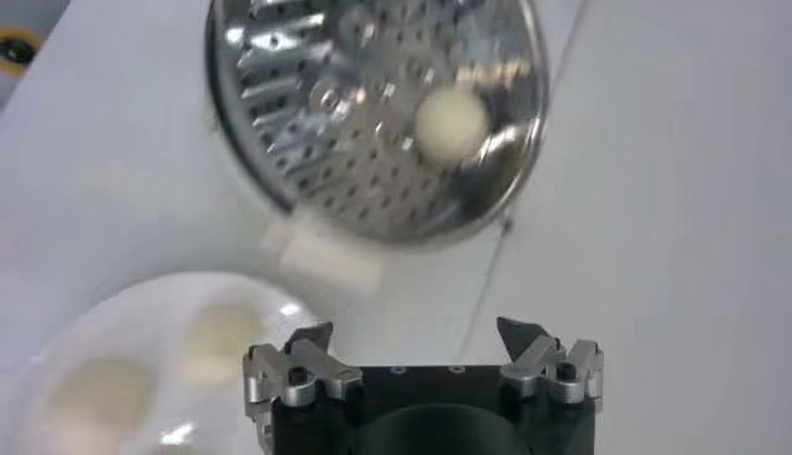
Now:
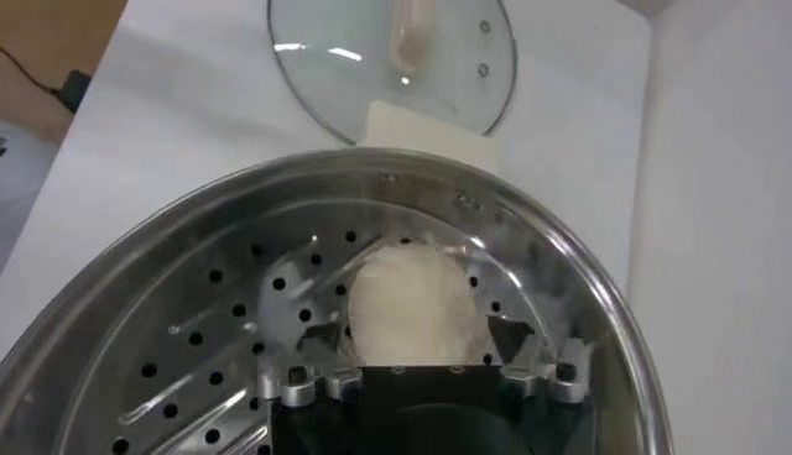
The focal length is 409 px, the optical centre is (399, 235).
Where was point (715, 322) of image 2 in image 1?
[590, 143]
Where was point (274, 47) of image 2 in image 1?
out of view
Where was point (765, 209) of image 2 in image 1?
[635, 72]
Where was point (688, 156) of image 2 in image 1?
[600, 42]
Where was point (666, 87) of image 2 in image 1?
out of view
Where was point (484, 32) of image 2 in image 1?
out of view
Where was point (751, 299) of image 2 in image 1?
[613, 126]
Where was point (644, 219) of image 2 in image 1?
[561, 84]
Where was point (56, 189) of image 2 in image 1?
out of view
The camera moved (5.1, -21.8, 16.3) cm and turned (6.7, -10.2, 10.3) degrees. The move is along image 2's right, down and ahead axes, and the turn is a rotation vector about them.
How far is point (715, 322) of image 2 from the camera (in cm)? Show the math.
In image 1: (590, 143)
Lens distortion: small
Without the rotation = (590, 143) rotated by (-6.7, 10.2, -10.3) degrees = (663, 144)
Disparity in y = 144 − 322 = -178 px
Pixels from centre = 144 − 235 = -91 px
Depth = (focal length × move down − pixels from centre × move ahead) ÷ disparity = (409 × (-21.8) − (-91) × 16.3) ÷ (-178) = (-8916.2 − (-1483.3)) ÷ (-178) = -7432.9 ÷ (-178) = 41.8 cm
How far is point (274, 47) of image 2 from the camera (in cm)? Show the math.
In image 1: out of view, so can't triangulate
Depth by eye ≈ 40.7 cm
